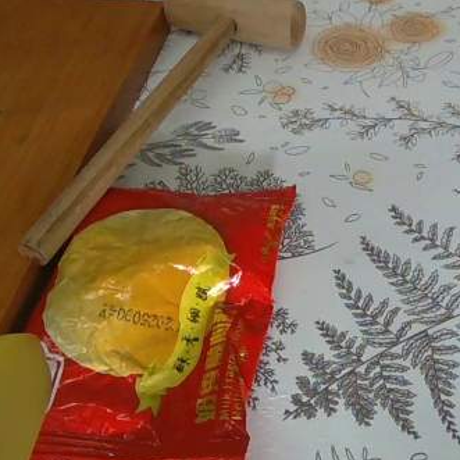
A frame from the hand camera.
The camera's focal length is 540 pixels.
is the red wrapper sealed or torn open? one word Sealed
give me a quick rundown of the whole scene A red and yellow snack packet and a wooden mallet lie on a white surface printed with dark ferns and orange flowers. The mallet's head is at the top and its handle runs down to the left, beside a brown wooden surface. A smooth yellow-green shape pokes in at the lower left edge.
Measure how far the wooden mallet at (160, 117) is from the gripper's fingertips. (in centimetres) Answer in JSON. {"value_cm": 15.9}
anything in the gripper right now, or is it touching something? Can't tell, only a yellow-green edge shows at lower left
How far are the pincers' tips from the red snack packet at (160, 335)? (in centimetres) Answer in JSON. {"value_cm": 9.4}
